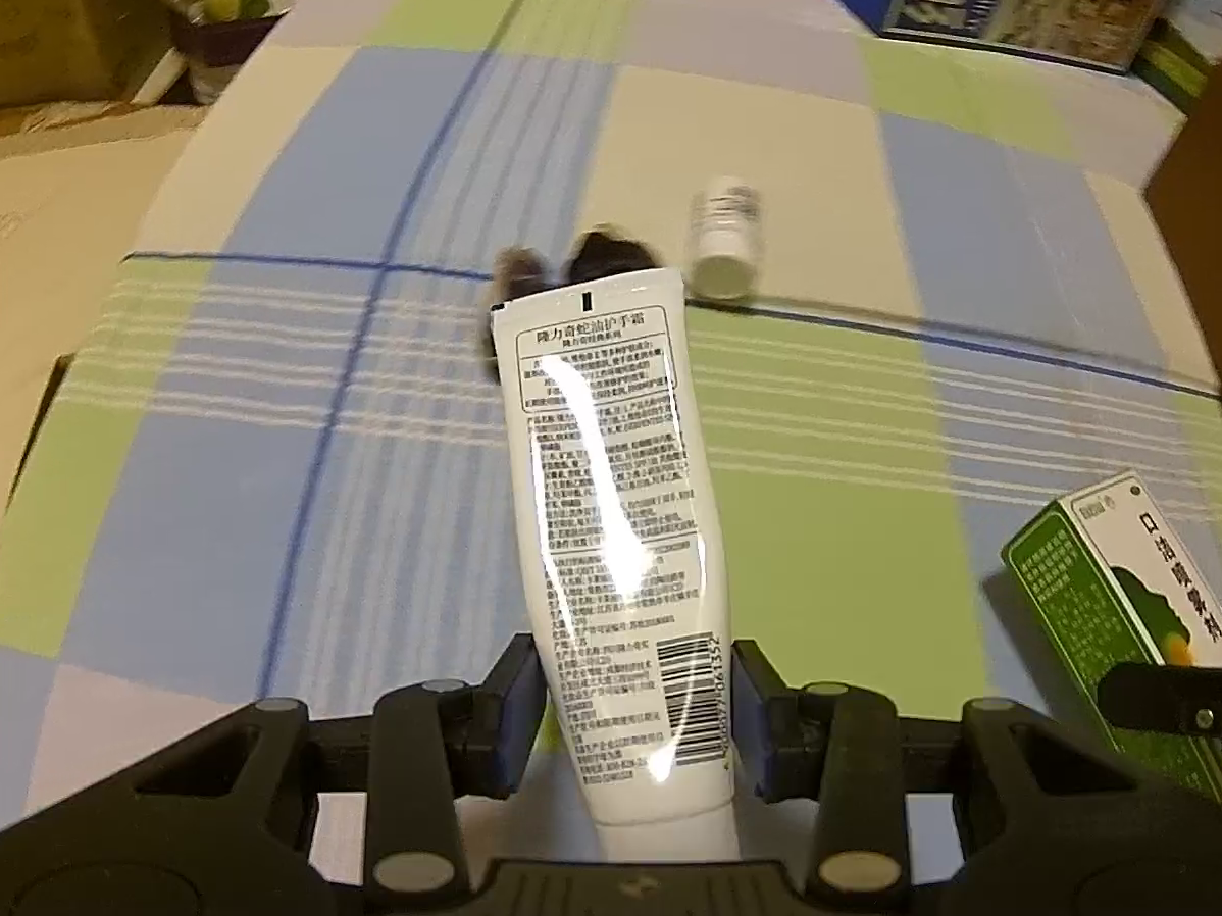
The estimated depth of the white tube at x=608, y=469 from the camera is 15.5 centimetres.
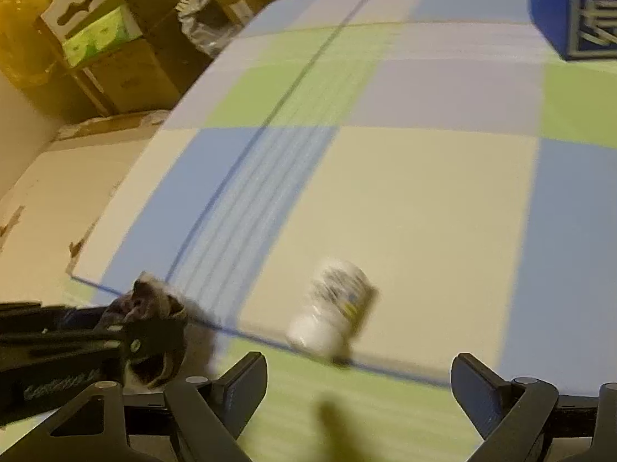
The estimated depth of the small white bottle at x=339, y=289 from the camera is 20.1 centimetres.
